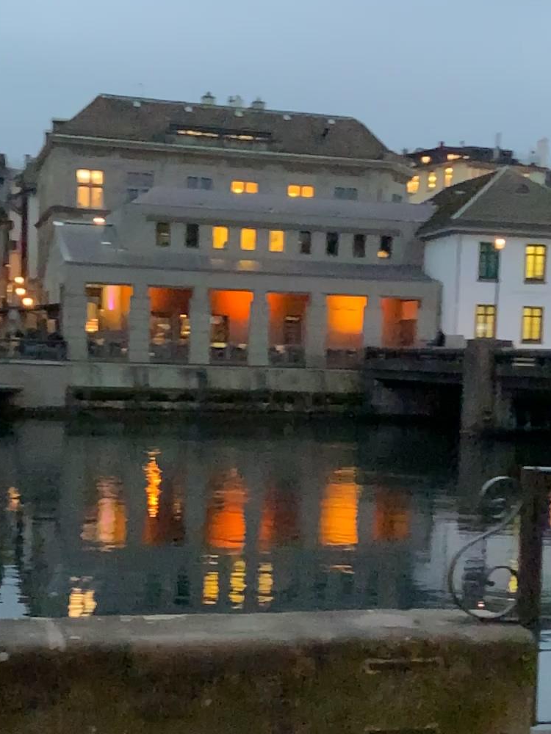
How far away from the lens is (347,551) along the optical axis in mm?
4209

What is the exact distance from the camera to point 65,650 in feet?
12.4

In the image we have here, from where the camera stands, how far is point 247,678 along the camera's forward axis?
3.88m

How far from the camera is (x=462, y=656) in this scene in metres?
4.11

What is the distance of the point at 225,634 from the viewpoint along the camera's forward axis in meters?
3.97

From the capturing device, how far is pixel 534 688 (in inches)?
166
